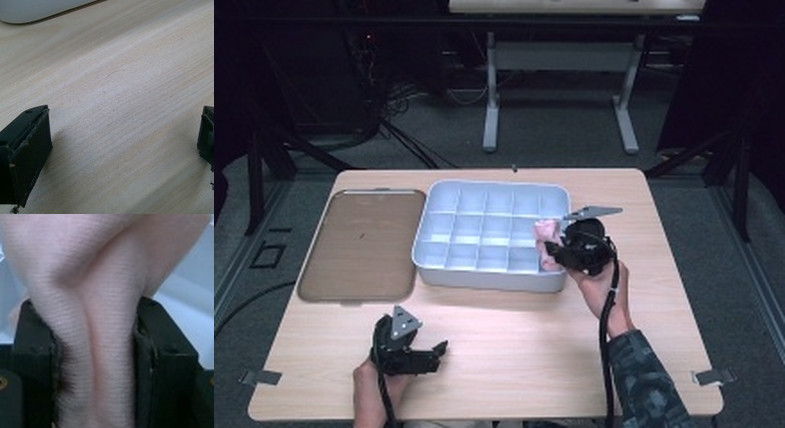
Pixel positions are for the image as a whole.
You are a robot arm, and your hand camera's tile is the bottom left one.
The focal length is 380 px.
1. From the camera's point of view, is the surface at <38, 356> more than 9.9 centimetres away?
No
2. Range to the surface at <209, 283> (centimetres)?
24.2 centimetres
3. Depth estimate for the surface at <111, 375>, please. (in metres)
0.087 metres
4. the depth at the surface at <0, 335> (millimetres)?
233 millimetres
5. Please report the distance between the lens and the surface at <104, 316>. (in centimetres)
8.6 centimetres
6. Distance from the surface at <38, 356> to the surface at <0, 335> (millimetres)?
169 millimetres
